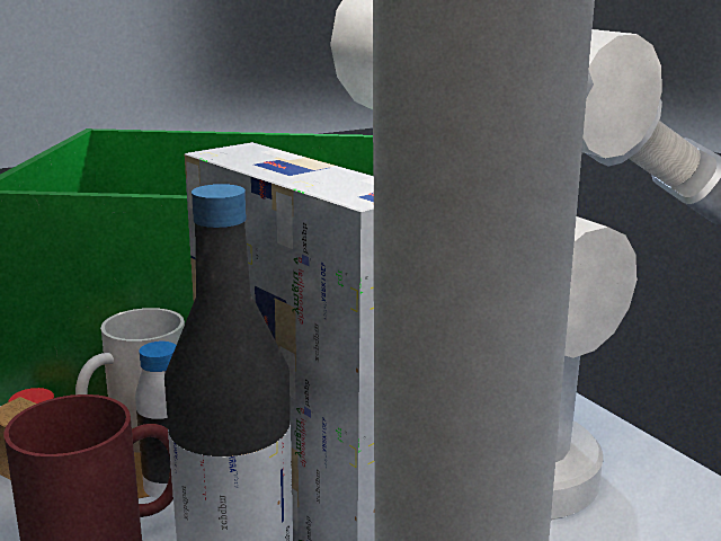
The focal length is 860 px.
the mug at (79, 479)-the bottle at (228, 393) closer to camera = the bottle
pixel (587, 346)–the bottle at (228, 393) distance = 30.1 cm
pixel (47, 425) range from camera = 64.3 cm
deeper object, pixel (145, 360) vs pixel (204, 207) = pixel (145, 360)
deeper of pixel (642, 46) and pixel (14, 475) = pixel (642, 46)
